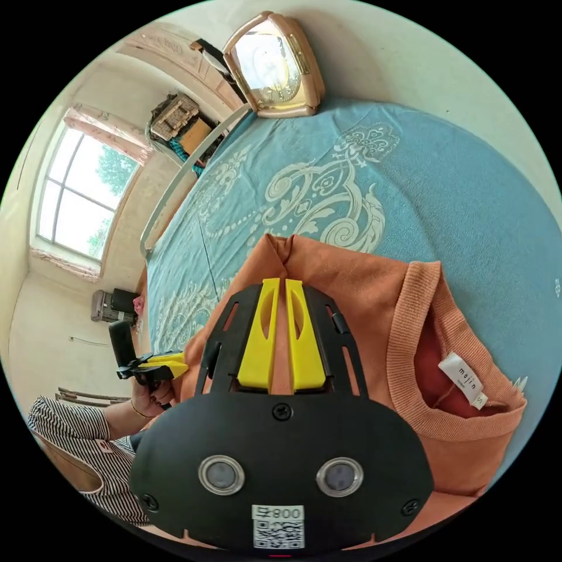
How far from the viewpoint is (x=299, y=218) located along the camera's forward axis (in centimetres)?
27.0

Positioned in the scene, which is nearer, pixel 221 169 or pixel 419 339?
pixel 419 339

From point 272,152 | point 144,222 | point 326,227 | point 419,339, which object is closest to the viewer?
point 419,339

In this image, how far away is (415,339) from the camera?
12.9cm

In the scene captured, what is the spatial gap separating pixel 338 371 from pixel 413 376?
0.467 feet

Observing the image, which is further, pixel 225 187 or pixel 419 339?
pixel 225 187

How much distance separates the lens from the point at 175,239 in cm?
61.2

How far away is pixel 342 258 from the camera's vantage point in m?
0.18

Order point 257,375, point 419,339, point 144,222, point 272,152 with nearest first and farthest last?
point 257,375, point 419,339, point 272,152, point 144,222

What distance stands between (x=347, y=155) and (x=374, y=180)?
93mm

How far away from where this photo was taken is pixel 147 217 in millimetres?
2377

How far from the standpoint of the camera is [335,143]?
26.0cm

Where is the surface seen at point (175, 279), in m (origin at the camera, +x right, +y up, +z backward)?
(-0.372, 0.021, -0.500)

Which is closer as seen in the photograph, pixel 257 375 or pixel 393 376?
pixel 257 375

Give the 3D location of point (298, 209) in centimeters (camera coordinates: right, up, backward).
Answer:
(2.7, 13.7, -27.6)

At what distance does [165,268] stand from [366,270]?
2.382 feet

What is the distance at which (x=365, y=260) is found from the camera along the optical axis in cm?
16.4

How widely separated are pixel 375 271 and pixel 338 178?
0.19m

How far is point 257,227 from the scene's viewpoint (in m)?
0.33

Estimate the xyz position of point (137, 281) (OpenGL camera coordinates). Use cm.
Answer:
(-364.4, 9.0, -313.7)

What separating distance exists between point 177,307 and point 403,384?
1.833 ft

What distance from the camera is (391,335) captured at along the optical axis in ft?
0.48

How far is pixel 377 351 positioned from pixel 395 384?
44mm
